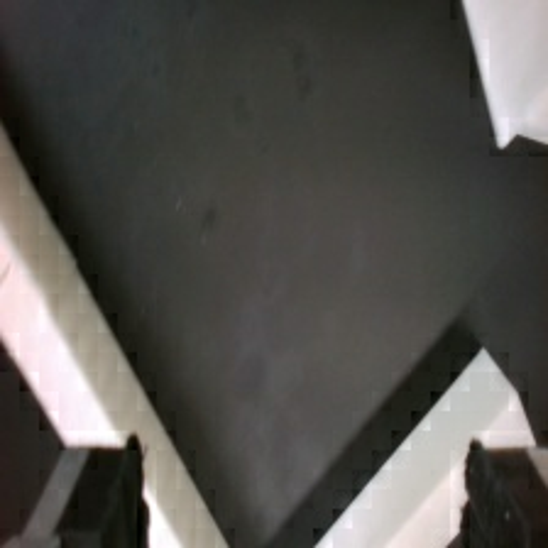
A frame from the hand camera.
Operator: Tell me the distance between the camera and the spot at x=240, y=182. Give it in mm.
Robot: 190
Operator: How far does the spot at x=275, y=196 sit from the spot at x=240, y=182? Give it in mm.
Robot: 17
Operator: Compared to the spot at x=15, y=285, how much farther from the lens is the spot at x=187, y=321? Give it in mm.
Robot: 39
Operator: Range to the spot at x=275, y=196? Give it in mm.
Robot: 192
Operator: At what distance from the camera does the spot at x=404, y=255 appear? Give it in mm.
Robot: 201
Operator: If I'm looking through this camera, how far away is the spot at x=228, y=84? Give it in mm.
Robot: 182
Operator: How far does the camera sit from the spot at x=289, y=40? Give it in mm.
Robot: 180
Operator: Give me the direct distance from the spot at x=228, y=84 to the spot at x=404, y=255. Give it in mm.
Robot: 101
